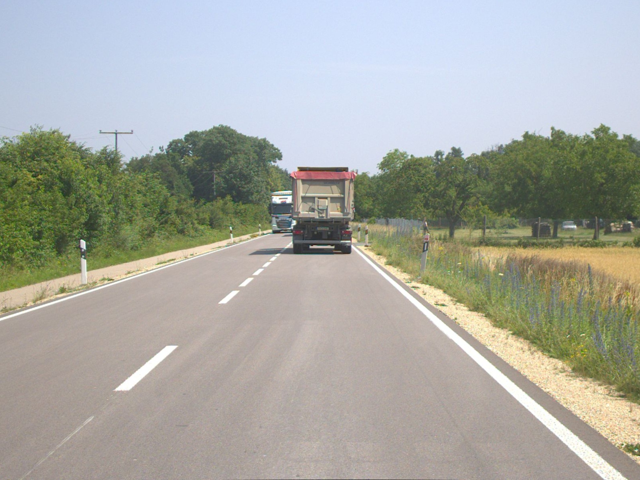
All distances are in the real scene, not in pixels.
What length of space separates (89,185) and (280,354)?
41193mm

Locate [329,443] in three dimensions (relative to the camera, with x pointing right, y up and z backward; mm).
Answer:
(66, -1365, -9246)

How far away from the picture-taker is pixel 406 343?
1672 cm

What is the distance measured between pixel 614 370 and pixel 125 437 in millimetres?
5960

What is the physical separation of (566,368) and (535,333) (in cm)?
356

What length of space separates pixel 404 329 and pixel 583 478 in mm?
10572

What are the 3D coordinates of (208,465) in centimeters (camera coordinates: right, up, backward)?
(-69, -139, -848)

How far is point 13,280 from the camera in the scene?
37.7 meters

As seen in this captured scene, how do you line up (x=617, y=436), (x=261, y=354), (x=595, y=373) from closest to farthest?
(x=617, y=436)
(x=595, y=373)
(x=261, y=354)

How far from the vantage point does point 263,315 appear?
2108 centimetres

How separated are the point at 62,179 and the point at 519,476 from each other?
4892 centimetres

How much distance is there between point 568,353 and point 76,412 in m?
7.16

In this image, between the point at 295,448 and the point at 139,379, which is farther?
the point at 139,379

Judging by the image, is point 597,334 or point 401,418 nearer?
point 401,418

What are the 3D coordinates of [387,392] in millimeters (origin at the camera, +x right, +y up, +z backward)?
(587, -1320, -11956)

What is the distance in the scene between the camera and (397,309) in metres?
22.8

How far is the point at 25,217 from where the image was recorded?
136ft

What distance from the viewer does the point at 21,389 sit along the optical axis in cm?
1260

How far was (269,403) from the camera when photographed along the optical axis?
1130cm

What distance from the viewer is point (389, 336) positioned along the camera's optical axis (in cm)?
1748

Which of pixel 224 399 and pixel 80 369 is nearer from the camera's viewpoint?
pixel 224 399

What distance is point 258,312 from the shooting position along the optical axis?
2180 cm

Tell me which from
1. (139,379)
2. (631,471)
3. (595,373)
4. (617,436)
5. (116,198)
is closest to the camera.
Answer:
(631,471)
